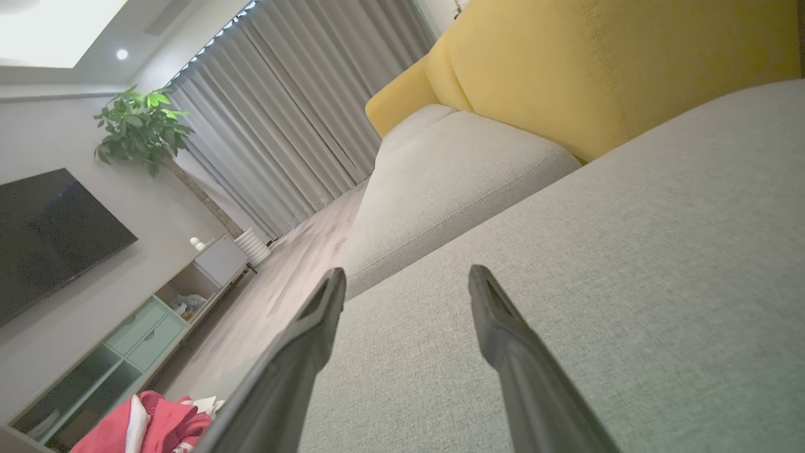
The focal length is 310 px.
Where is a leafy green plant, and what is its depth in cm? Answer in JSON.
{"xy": [146, 137], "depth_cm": 267.4}
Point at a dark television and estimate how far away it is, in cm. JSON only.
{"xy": [63, 233], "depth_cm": 199.2}
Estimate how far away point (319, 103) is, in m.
3.35
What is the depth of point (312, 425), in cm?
28.8
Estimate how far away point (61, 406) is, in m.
1.57
